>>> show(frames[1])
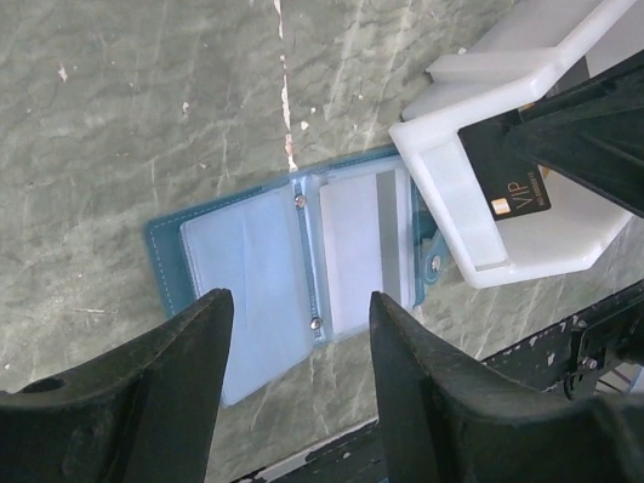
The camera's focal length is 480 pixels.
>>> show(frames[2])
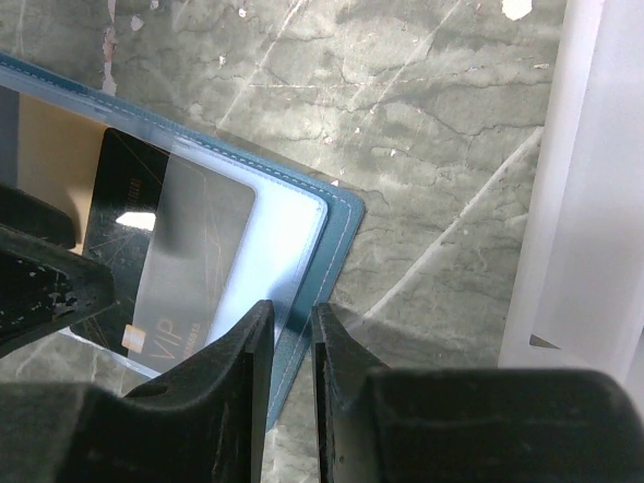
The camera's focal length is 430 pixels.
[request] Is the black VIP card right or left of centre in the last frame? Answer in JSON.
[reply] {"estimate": "left"}
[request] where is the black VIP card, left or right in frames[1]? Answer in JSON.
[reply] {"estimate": "right"}
